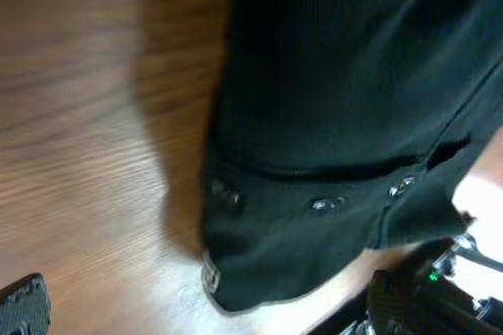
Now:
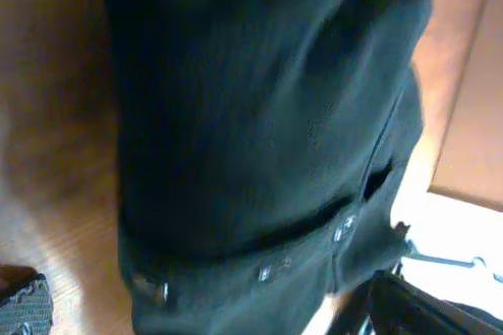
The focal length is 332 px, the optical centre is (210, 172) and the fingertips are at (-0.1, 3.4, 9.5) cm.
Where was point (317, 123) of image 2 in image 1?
[394, 81]
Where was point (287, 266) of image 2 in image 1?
[339, 205]
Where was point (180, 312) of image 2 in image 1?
[244, 216]
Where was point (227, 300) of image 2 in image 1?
[282, 219]
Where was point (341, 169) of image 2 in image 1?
[409, 131]
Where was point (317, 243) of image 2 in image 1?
[371, 192]
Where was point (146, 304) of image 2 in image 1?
[217, 206]
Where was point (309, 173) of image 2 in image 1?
[377, 126]
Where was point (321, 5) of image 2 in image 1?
out of view
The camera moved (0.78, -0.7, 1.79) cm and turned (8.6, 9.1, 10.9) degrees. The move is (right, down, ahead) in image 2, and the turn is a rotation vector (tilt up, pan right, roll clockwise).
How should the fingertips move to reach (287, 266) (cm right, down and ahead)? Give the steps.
In image 1: (339, 205)
Lens distortion: small
With the camera's turn undone = (339, 205) rotated by (-8.6, -9.1, -10.9) degrees = (292, 234)
Shift in y = 234 - 266 = -32 px
Pixels from centre = 234 - 172 = 62 px
Depth = (focal length × move down - pixels from centre × move ahead) / shift = (332 × (-0.7) - 62 × 1.79) / (-32) = (-232.4 - 110.98) / (-32) = -343.38 / (-32) = 10.7 cm
Right of the camera = (x - centre x) × depth / focal length = (287 - 210) × 10.7 / 332 = 2.5 cm
Down from the camera = (y - centre y) × depth / focal length = (266 - 172) × 10.7 / 332 = 3.0 cm
From the fingertips = (right, down, depth) - fingertips = (2.5, 3.0, 10.7) - (-0.1, 3.4, 9.5) = (2.6, -0.4, 1.2) cm
Between the fingers? maybe
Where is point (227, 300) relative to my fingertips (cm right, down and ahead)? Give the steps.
In image 1: (282, 219)
Lens distortion: small
With the camera's turn undone = (282, 219) rotated by (-8.6, -9.1, -10.9) degrees = (242, 260)
Shift in y = 260 - 300 = -40 px
Pixels from centre = 260 - 172 = 88 px
Depth = (focal length × move down - pixels from centre × move ahead) / shift = (332 × (-0.7) - 88 × 1.79) / (-40) = (-232.4 - 157.52) / (-40) = -389.92 / (-40) = 9.7 cm
Right of the camera = (x - centre x) × depth / focal length = (227 - 210) × 9.7 / 332 = 0.5 cm
Down from the camera = (y - centre y) × depth / focal length = (300 - 172) × 9.7 / 332 = 3.7 cm
From the fingertips = (right, down, depth) - fingertips = (0.5, 3.7, 9.7) - (-0.1, 3.4, 9.5) = (0.6, 0.3, 0.2) cm
Between the fingers? yes
